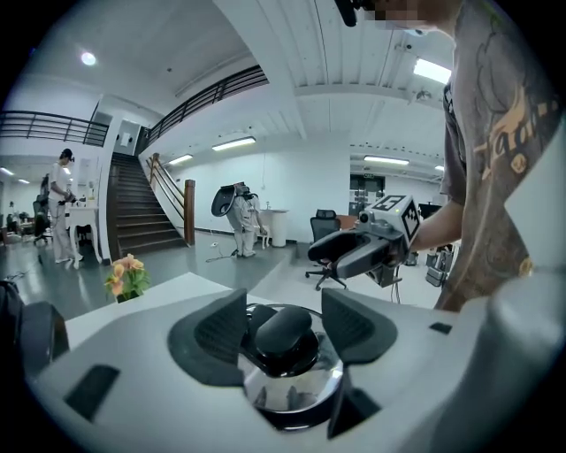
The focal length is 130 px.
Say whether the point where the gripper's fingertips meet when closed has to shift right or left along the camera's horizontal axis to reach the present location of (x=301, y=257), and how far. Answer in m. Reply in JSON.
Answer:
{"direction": "right", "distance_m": 0.363}

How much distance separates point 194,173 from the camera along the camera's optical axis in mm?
3704

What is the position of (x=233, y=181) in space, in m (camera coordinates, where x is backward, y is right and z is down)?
(-3.316, -1.344, -1.150)

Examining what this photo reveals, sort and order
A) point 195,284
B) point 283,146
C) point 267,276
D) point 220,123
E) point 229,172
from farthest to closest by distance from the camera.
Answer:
point 229,172 → point 283,146 → point 220,123 → point 267,276 → point 195,284

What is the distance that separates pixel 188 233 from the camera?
2.229m

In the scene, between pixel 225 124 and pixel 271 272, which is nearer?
pixel 271 272

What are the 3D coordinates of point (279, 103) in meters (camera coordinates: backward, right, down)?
(-1.661, -0.072, -1.908)

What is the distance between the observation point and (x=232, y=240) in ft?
9.796

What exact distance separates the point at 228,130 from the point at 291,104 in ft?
5.690

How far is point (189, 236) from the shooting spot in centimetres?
224.7

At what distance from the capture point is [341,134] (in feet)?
8.134

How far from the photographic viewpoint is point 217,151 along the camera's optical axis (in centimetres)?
339.7

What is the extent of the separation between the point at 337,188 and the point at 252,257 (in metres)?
2.157

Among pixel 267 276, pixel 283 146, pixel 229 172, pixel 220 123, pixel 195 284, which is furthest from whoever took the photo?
pixel 229 172

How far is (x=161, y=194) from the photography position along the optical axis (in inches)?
114.14

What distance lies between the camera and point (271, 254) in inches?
87.18

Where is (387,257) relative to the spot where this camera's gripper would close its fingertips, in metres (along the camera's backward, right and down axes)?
(-0.064, 0.155, -0.002)

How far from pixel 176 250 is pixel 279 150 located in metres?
2.975

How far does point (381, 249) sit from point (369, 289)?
1873 millimetres

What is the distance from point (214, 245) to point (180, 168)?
3.744 meters

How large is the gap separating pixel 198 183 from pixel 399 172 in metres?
6.570

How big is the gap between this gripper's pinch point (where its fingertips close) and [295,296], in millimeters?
1624

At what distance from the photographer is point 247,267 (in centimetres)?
165.3

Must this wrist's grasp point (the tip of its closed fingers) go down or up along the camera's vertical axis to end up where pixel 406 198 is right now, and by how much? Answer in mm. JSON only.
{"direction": "up", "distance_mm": 97}

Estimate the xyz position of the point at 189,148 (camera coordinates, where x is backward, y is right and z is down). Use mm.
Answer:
(-3110, -2765, -2267)

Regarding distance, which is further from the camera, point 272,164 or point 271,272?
point 272,164

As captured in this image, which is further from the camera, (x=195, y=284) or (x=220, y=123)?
(x=220, y=123)
